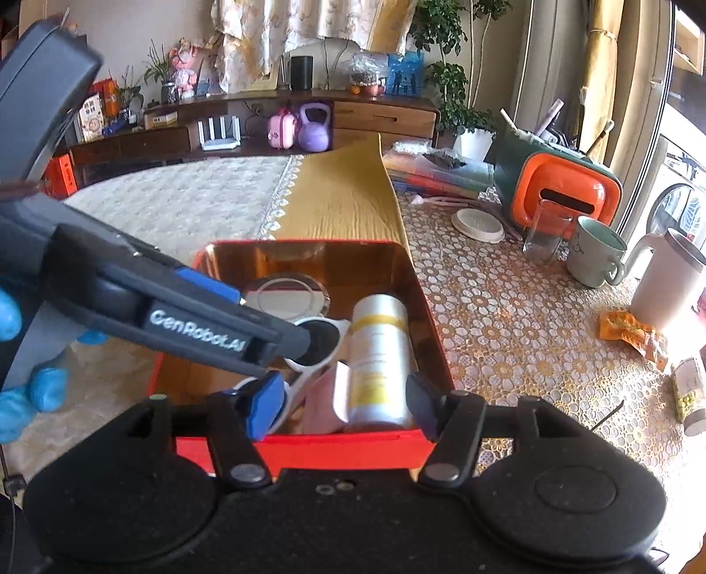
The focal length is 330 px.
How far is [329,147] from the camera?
158.0 cm

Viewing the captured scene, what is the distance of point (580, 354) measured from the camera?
281mm

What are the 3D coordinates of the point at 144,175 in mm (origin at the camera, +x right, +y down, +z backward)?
(-431, -266, -565)

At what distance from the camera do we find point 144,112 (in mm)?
1491

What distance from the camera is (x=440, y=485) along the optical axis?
0.173ft

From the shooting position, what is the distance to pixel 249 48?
1.379 meters

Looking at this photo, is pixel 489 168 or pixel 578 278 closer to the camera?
pixel 578 278

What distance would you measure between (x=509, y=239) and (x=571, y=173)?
14.2 cm

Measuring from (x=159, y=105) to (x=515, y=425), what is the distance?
7.410ft

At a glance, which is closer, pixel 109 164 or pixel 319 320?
pixel 319 320

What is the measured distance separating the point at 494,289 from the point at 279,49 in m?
1.761

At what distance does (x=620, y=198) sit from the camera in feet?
1.144

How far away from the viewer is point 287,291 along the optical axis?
10.87 inches

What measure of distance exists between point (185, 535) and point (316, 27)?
1913 millimetres

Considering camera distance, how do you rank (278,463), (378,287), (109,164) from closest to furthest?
1. (278,463)
2. (378,287)
3. (109,164)

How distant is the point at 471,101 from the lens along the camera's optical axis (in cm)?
139.9

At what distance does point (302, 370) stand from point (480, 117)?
65.59 inches

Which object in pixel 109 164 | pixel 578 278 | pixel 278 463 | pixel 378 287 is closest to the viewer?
pixel 278 463

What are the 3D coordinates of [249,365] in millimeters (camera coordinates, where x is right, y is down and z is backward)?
(-35, 23, -114)

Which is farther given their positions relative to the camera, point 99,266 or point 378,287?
point 378,287

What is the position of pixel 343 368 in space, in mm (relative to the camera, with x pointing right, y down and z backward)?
(-2, 42, -206)

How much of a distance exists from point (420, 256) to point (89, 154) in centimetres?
248.6

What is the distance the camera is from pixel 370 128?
146.3 centimetres
